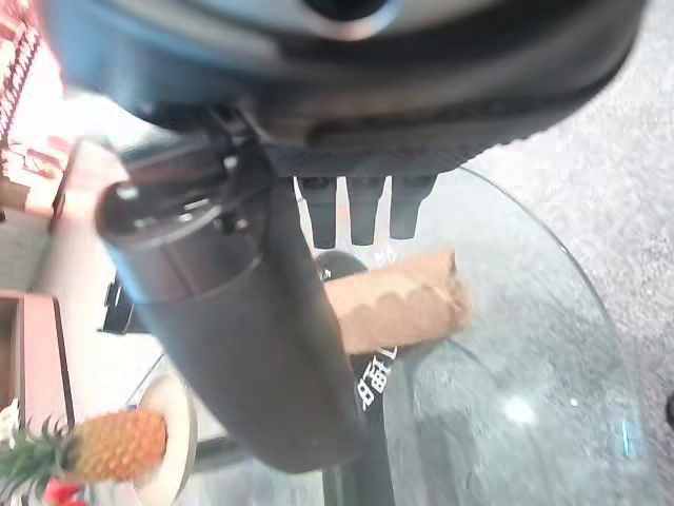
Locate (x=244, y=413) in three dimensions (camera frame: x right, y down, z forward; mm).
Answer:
(-21, 35, 75)

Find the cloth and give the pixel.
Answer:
(404, 304)

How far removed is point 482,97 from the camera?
0.049 meters

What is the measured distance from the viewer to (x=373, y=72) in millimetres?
45

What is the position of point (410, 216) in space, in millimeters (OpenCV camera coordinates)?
(29, -18, 121)

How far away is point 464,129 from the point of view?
5.4 centimetres

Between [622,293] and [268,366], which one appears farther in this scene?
[622,293]

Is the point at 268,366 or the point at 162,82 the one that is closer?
the point at 162,82

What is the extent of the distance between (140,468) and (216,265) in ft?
1.774

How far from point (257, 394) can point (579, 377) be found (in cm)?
58.4

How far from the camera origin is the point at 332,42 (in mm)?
42

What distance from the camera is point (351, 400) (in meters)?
0.093

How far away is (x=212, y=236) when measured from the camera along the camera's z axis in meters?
0.054

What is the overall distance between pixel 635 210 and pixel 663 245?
64 millimetres

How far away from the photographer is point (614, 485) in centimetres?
42.9

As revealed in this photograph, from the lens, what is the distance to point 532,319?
0.536 m

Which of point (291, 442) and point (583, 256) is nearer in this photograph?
point (291, 442)

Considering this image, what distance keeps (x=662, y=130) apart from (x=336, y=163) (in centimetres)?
67.6
